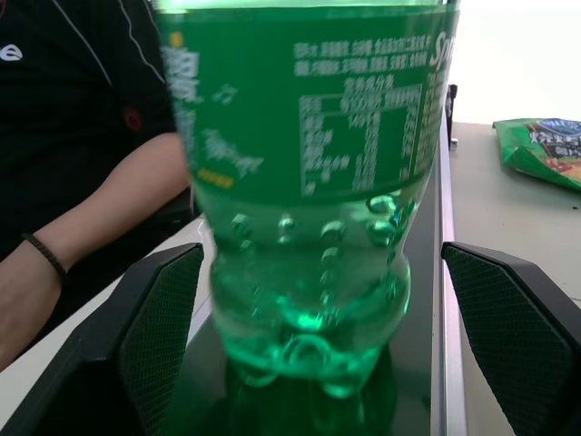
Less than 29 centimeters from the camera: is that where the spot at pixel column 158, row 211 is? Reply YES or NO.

NO

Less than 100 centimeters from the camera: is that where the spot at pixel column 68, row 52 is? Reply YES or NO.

YES

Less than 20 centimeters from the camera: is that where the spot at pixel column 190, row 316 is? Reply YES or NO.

YES

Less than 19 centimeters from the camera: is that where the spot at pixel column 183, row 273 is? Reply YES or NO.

YES

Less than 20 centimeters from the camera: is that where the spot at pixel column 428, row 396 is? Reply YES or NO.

YES

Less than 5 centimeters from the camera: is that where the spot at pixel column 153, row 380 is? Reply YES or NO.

NO

